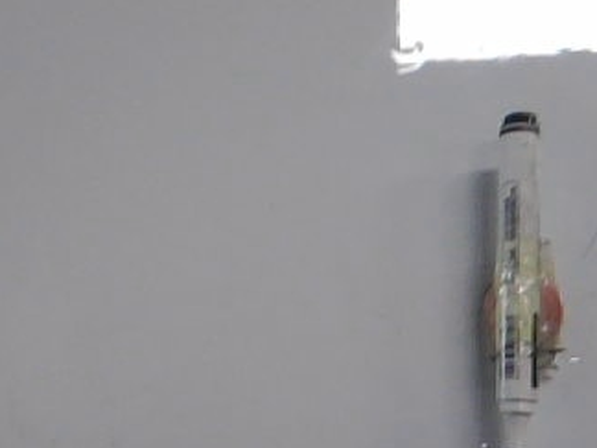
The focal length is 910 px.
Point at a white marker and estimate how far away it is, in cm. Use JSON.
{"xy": [522, 305], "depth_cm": 33.4}
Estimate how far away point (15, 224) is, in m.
0.369
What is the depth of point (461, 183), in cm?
37.0
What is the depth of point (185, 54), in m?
0.384
